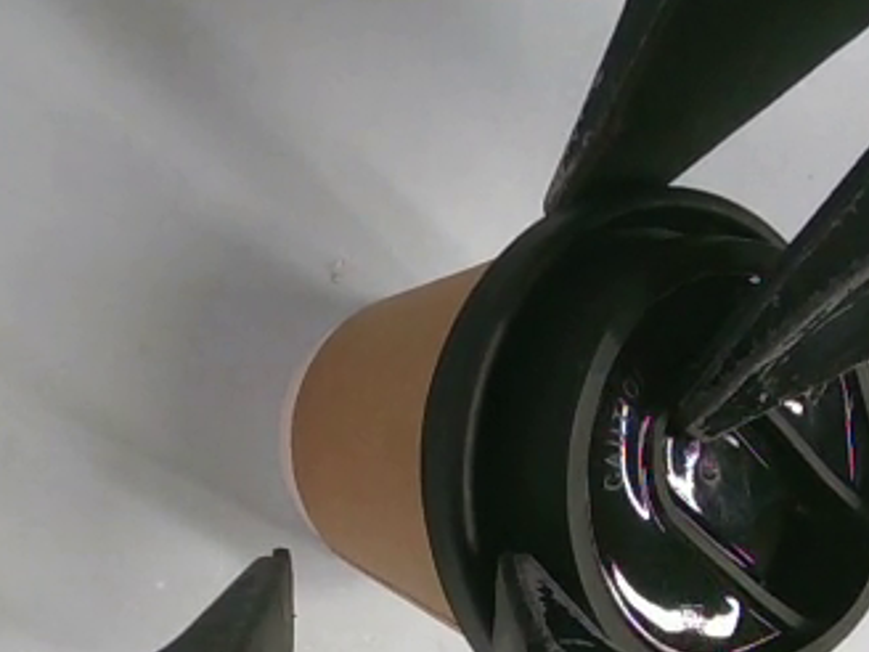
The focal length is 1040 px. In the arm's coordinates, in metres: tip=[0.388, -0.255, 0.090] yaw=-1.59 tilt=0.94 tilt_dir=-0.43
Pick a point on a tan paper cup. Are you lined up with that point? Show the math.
Tan paper cup: at (369, 449)
Where the gripper would land if lowered straight down: (198, 523)
Offset right in the image ~ 0.018 m
Offset up in the image ~ 0.017 m
Image right, in the arm's axes = (cos(yaw), sin(yaw)) = (cos(-1.59), sin(-1.59)) = (-0.019, -1.000)
Image up, in the arm's axes = (-sin(yaw), cos(yaw)) = (1.000, -0.019)
Move = offset right * image right + offset up * image up = 0.018 * (-0.019, -1.000) + 0.017 * (1.000, -0.019) = (0.017, -0.018) m
Target = tip + move = (0.388, -0.255) + (0.017, -0.018) = (0.405, -0.273) m
Distance to move = sqrt(0.017**2 + (-0.018)**2) = 0.025 m
Lined up (within 0.02 m)? 0.025 >= 0.02, so no
